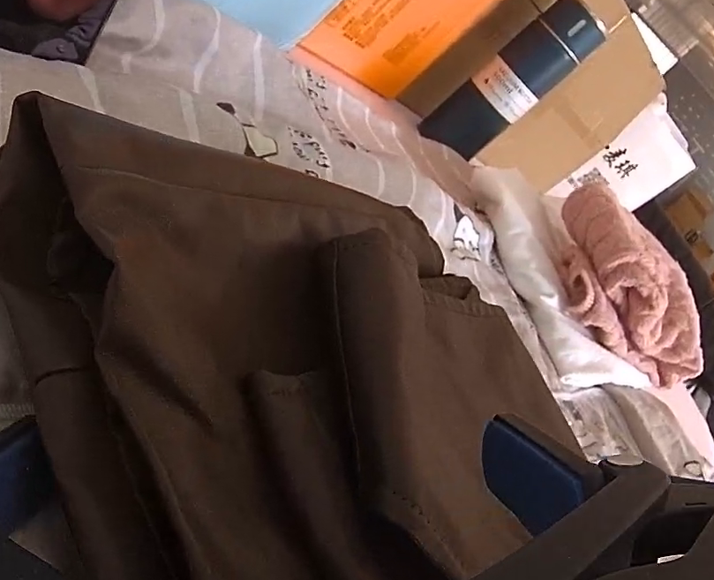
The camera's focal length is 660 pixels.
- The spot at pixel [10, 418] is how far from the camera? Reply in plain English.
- Approximately 13.5cm.
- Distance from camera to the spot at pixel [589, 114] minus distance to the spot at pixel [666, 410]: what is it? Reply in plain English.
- The gap is 26.7cm.
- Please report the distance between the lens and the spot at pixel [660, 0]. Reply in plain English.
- It's roughly 544.2cm from the lens.
